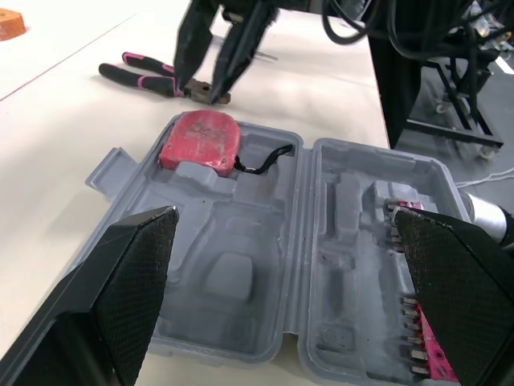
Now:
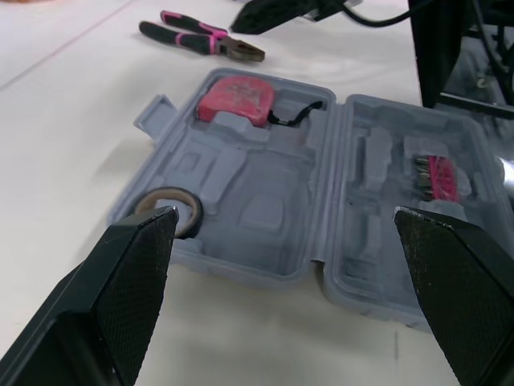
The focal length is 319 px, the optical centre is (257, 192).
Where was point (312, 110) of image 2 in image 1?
[279, 156]
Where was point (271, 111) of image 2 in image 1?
[237, 157]
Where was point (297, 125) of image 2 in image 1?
[265, 172]
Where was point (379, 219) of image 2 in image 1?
[354, 275]
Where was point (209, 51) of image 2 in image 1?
[172, 94]
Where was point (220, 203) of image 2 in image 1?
[182, 268]
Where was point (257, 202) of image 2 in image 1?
[224, 263]
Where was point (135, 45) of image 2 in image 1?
[94, 88]
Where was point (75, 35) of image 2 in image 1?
[27, 79]
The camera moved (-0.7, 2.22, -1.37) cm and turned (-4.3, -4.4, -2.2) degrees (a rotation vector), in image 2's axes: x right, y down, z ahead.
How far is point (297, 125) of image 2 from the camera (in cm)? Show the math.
In image 1: (265, 172)
Lens distortion: small
With the camera's turn undone = (265, 172) rotated by (4.3, 4.4, 2.2) degrees = (291, 148)
Disparity in y = 148 - 125 = 23 px
Pixels from centre = 148 - 192 = -44 px
Depth = (focal length × move down - pixels from centre × move ahead) / disparity = (319 × 2.22 - (-44) × (-1.37)) / 23 = (708.18 - 60.28) / 23 = 647.9 / 23 = 28.2 cm
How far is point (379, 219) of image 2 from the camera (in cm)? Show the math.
In image 1: (354, 275)
Lens distortion: small
With the camera's turn undone = (354, 275) rotated by (4.3, 4.4, 2.2) degrees = (377, 256)
Disparity in y = 256 - 219 = 37 px
Pixels from centre = 256 - 192 = 64 px
Depth = (focal length × move down - pixels from centre × move ahead) / disparity = (319 × 2.22 - 64 × (-1.37)) / 37 = (708.18 - (-87.68)) / 37 = 795.86 / 37 = 21.5 cm
